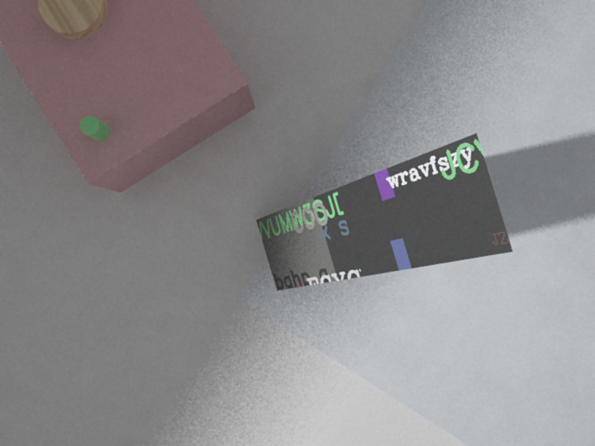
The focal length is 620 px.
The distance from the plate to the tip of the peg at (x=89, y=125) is 1.7 cm.
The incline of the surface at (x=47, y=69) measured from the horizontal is 0 degrees.
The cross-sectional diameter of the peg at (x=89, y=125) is 0.9 cm.
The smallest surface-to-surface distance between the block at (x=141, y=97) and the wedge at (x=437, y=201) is 5.6 cm.
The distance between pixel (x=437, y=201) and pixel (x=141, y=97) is 15.8 cm.
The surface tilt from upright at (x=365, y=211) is 32 degrees.
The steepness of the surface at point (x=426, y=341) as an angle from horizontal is 0 degrees.
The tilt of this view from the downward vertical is 1 degree.
